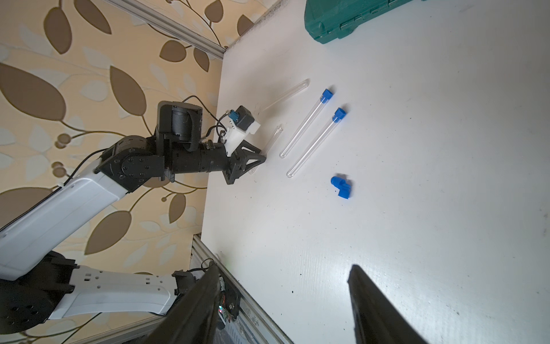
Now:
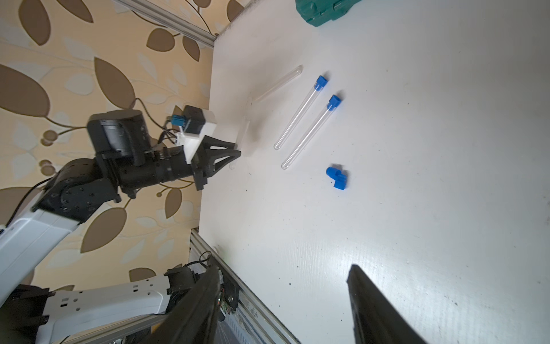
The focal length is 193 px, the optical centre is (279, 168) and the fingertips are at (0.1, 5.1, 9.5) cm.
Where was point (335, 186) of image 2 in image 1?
[339, 195]
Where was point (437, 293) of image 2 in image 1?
[439, 302]
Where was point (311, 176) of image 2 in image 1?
[316, 184]
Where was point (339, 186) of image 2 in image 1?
[343, 195]
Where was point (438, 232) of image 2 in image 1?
[439, 242]
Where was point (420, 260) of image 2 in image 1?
[422, 269]
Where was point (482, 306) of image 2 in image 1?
[483, 315]
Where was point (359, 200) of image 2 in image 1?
[362, 209]
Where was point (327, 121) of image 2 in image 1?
[332, 132]
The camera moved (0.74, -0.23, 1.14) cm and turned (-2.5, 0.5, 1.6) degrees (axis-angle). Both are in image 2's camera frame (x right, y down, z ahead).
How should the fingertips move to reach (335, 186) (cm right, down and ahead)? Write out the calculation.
Match in image 1: (339, 195)
Lens distortion: small
Without the rotation = (339, 195) rotated by (2.5, -0.5, -1.6) degrees = (337, 185)
Parallax in x = 337 − 335 = 2 px, too small to triangulate
Estimated depth ≈ 29.1 cm
Right of the camera ≈ 8.4 cm
Down from the camera ≈ 2.5 cm
Offset = (right, down, depth) − fingertips = (8.4, 2.5, 29.1) − (0.1, 5.1, 9.5) = (8.3, -2.6, 19.6) cm
Is that point where the fingertips would close? no
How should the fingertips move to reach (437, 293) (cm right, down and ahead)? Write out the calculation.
Match in image 1: (439, 302)
Lens distortion: small
Without the rotation = (439, 302) rotated by (2.5, -0.5, -1.6) degrees = (435, 285)
Parallax in y = 285 − 293 = -8 px, too small to triangulate
Estimated depth ≈ 20.4 cm
Right of the camera ≈ 16.8 cm
Down from the camera ≈ 12.4 cm
Offset = (right, down, depth) − fingertips = (16.8, 12.4, 20.4) − (0.1, 5.1, 9.5) = (16.7, 7.3, 10.9) cm
Is that point where the fingertips would close? no
